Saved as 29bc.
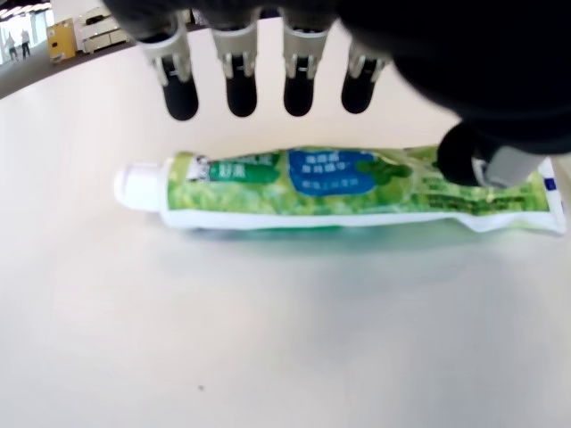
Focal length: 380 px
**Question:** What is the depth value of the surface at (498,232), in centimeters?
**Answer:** 11.8

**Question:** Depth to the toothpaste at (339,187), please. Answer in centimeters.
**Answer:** 11.2

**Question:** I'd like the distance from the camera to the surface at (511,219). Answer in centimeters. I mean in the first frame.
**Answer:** 11.4

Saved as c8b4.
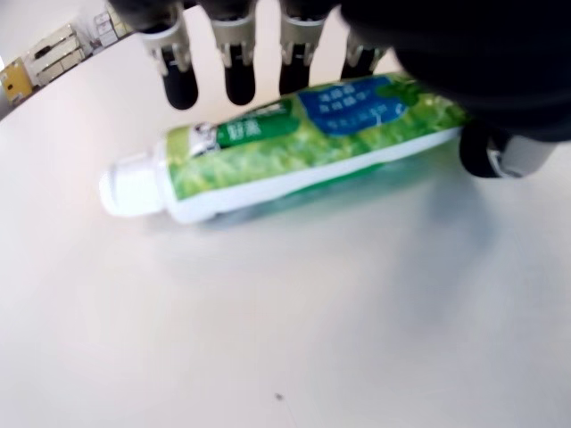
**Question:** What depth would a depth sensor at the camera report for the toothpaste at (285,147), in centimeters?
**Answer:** 8.9

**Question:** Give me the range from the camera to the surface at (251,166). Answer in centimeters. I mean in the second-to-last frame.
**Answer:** 11.5

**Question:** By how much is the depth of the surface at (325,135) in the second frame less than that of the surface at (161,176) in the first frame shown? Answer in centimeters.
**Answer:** 2.8

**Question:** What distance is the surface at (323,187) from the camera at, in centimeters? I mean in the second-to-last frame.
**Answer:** 11.2

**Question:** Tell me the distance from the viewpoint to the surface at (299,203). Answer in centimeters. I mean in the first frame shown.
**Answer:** 11.2

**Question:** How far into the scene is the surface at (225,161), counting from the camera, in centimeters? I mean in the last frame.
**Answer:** 8.8

